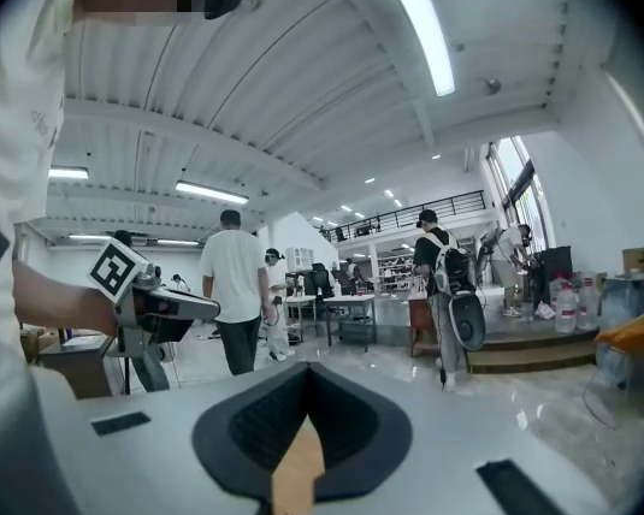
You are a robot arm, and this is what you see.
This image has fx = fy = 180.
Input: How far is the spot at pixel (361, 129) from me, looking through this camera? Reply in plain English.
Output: The range from the camera to the spot at pixel (361, 129) is 203 cm.
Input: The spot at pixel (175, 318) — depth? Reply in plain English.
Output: The spot at pixel (175, 318) is at a depth of 19 cm.
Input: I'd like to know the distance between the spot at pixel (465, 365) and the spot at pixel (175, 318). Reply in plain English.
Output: The straight-line distance between the spot at pixel (465, 365) and the spot at pixel (175, 318) is 241 cm.
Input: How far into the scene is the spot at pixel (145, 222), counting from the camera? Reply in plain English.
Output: The spot at pixel (145, 222) sits 323 cm from the camera.
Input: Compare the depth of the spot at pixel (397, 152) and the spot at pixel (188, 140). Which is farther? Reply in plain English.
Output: Between the spot at pixel (397, 152) and the spot at pixel (188, 140), the more distant from the lens is the spot at pixel (397, 152).
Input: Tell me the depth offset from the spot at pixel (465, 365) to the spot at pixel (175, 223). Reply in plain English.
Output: The additional distance from the camera to the spot at pixel (175, 223), beyond the spot at pixel (465, 365), is 227 cm.
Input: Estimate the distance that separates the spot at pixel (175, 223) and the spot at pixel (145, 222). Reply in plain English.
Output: The 3D distance between the spot at pixel (175, 223) and the spot at pixel (145, 222) comes to 77 cm.
